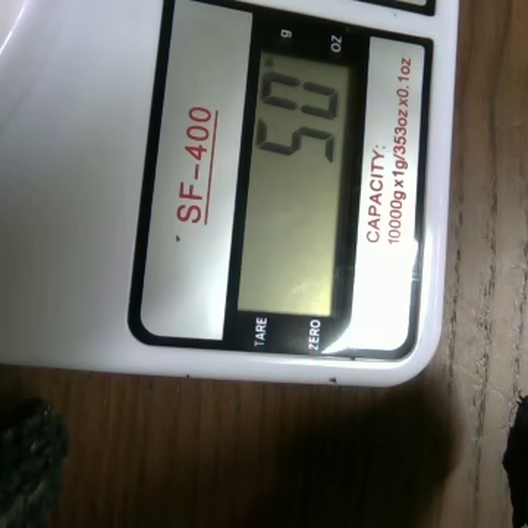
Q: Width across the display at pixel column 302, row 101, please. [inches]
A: roughly 0.7in
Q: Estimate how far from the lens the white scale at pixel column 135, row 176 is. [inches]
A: roughly 3.5in
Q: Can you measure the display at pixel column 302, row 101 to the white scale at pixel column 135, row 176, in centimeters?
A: roughly 3.7cm
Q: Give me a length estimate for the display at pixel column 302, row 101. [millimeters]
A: roughly 52mm
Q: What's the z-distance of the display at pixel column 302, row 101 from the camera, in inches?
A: roughly 3.8in
